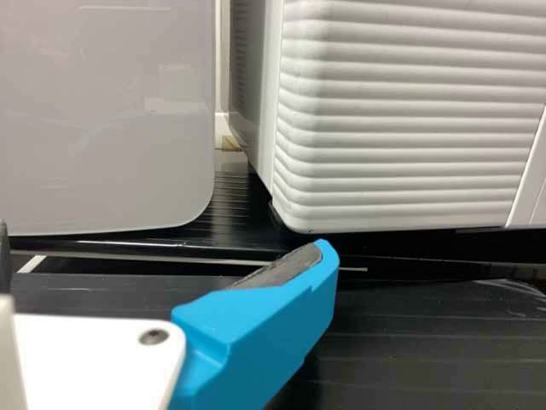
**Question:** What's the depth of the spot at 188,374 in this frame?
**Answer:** 0.077 metres

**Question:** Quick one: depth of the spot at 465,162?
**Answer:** 0.247 metres

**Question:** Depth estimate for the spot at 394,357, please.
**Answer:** 0.215 metres

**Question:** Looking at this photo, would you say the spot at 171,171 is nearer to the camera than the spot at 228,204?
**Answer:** yes

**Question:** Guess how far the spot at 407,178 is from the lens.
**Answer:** 0.246 metres

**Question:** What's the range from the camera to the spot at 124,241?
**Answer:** 0.292 metres

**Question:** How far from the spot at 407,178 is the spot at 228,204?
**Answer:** 0.179 metres

